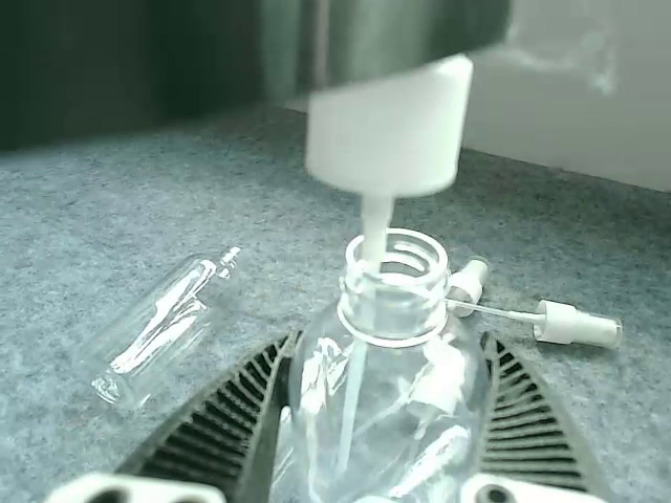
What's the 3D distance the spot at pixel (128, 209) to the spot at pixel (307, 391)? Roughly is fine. around 34 centimetres
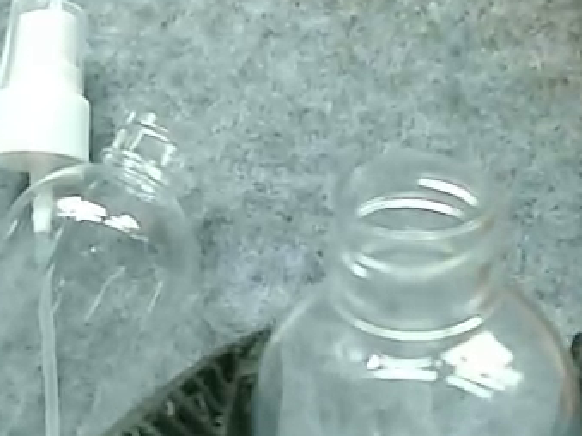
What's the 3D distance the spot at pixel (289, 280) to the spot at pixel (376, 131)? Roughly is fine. around 4 centimetres
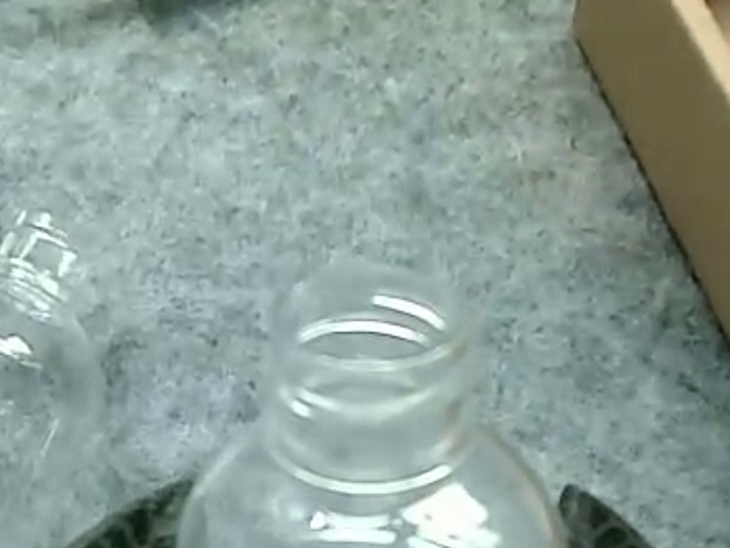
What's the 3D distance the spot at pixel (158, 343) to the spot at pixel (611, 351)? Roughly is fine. around 9 centimetres
